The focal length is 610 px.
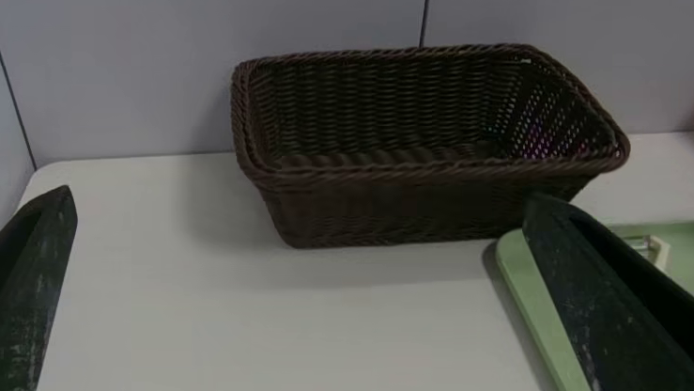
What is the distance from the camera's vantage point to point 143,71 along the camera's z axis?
0.572 meters

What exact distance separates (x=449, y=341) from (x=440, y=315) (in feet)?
0.084

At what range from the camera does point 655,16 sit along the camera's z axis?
0.628 meters

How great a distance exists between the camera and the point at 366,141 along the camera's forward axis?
0.630 meters

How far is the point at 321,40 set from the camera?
1.924ft

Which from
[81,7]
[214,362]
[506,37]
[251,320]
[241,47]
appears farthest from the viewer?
[506,37]

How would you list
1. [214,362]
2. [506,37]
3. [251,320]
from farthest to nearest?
[506,37] > [251,320] > [214,362]

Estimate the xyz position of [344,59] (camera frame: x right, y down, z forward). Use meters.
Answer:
(-0.005, -0.127, 0.582)

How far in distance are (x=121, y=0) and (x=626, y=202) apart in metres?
0.497

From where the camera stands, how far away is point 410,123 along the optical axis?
0.629 meters

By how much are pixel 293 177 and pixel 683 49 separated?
1.449 ft

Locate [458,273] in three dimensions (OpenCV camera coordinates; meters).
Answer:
(0.088, 0.063, 0.508)

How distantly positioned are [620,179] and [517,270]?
0.627 ft

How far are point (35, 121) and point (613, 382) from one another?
24.03 inches

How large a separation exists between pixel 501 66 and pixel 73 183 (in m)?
0.435

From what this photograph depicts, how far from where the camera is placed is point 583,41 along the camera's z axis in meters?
0.632

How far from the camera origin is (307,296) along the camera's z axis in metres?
0.477

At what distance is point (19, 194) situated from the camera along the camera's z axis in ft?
1.867

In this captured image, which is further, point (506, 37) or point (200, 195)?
point (506, 37)

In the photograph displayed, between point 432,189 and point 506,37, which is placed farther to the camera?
point 506,37

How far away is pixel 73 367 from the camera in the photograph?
1.322 ft

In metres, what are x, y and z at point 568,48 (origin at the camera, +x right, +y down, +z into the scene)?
(0.210, -0.141, 0.634)

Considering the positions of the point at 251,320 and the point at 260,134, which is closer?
the point at 251,320
